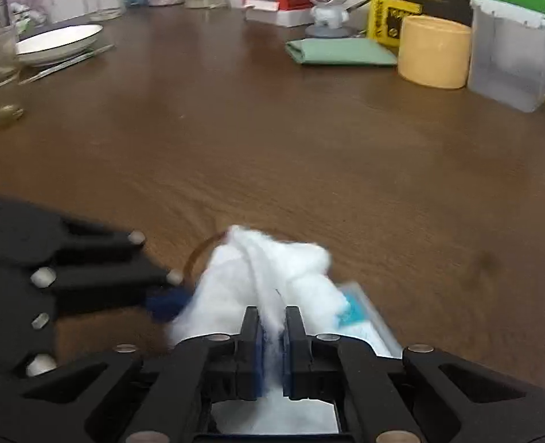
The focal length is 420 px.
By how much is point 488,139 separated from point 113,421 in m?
0.405

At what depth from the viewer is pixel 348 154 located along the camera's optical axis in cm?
34.3

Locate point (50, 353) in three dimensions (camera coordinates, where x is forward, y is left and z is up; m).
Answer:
(0.107, 0.064, -0.038)

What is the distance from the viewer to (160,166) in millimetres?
326

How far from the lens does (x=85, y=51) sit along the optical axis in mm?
614

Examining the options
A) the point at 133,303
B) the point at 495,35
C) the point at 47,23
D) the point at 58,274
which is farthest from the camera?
the point at 47,23

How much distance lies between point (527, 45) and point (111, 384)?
1.653 ft

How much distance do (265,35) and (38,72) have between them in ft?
1.219

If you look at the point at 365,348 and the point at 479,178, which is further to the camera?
the point at 479,178

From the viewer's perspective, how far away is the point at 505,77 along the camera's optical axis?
1.428ft

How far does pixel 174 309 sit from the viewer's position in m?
0.165

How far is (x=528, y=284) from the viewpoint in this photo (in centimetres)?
22.3

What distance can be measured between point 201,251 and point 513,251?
198mm

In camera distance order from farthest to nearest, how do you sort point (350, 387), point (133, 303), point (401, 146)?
1. point (401, 146)
2. point (133, 303)
3. point (350, 387)

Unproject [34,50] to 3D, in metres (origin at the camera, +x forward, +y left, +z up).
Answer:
(0.541, 0.363, 0.258)

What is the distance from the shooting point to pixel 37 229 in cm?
14.6

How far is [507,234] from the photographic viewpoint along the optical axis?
0.855 ft

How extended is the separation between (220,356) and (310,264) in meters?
0.069

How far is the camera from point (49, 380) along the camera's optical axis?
2.76 inches

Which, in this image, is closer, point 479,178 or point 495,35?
point 479,178

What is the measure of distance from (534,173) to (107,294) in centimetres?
34.8

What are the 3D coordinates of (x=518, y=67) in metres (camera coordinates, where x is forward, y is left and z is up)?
(0.415, -0.286, 0.177)

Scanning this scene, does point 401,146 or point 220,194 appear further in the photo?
point 401,146
